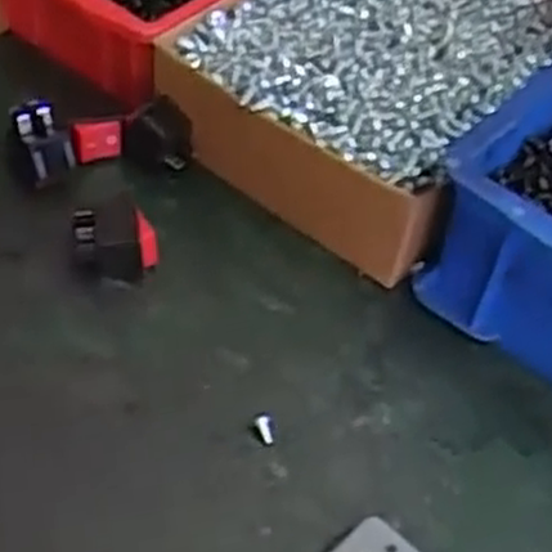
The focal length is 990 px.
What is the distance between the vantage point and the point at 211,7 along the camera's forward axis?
0.514m

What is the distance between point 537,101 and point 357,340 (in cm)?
13.5

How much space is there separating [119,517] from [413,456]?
124 millimetres

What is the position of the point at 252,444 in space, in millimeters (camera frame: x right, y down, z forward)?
(-9, 69, 403)

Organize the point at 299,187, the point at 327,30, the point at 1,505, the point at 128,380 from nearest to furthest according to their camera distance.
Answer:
1. the point at 1,505
2. the point at 128,380
3. the point at 299,187
4. the point at 327,30

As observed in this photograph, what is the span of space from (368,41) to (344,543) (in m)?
0.264

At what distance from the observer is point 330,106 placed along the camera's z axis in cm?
46.8

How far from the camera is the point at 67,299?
17.74 inches

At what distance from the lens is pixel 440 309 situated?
46.2cm

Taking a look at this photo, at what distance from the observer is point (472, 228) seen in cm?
42.8

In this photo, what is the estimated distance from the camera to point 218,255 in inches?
18.81

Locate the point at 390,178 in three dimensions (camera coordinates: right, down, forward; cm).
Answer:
(5.1, -4.3, 45.0)

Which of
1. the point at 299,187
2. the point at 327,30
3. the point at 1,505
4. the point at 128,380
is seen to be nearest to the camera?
the point at 1,505

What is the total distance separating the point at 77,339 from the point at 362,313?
13.1cm

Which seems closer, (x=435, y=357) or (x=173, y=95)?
(x=435, y=357)

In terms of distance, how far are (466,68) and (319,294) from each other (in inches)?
5.43

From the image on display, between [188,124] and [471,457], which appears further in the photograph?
[188,124]

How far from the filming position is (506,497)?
0.403 metres

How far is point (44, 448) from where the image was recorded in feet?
1.305

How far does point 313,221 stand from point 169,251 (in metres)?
0.071

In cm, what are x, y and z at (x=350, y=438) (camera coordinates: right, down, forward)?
(3.1, 6.8, 41.2)

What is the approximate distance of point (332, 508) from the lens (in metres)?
0.385

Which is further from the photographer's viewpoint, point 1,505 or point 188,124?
point 188,124
